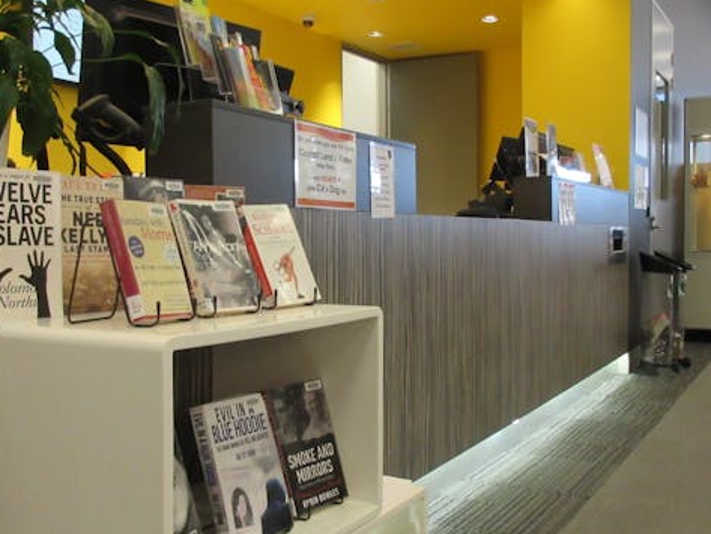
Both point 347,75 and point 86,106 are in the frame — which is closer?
point 86,106

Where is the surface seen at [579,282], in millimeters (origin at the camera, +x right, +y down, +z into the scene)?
(1203, 81, 4043)

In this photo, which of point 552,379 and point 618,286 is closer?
point 552,379

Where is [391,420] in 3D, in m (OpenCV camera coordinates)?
(0.11, 0.45, 2.23)

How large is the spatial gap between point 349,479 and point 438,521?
1.16m

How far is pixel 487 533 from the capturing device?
2.36m

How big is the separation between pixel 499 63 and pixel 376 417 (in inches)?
308

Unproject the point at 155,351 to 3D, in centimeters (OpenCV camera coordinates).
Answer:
(-24, 10, 93)

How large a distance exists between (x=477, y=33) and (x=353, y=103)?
1.69 m

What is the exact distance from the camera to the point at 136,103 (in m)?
1.79

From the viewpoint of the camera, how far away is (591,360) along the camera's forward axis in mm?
4301

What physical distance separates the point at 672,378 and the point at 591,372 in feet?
3.22

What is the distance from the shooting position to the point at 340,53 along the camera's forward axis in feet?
26.7

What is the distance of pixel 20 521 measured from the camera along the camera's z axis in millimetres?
1073

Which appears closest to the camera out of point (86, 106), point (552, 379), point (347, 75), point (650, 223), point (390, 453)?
point (86, 106)

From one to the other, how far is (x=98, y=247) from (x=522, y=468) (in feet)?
7.33

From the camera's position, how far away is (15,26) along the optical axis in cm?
127

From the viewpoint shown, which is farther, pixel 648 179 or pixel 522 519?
pixel 648 179

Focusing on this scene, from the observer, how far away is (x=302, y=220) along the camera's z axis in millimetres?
1817

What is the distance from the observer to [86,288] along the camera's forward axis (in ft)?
4.02

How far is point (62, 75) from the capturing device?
4.95m

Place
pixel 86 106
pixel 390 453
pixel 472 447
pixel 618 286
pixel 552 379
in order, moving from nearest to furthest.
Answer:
pixel 86 106
pixel 390 453
pixel 472 447
pixel 552 379
pixel 618 286

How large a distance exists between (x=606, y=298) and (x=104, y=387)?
405 cm
